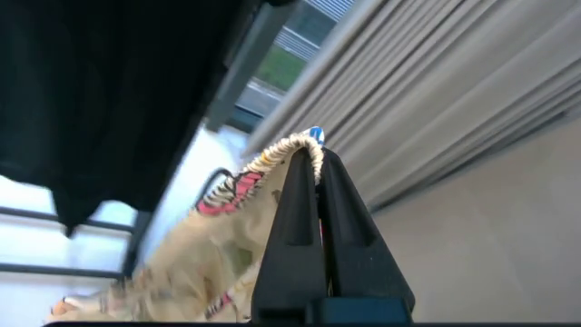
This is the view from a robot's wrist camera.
Euclidean distance point [219, 147] to point [294, 96] (m):
0.424
Euclidean distance point [571, 110] to point [389, 134] (m):
0.653
Euclidean distance point [580, 78] to point [352, 34] (m):
0.846
depth at point [352, 34] (m):
0.954
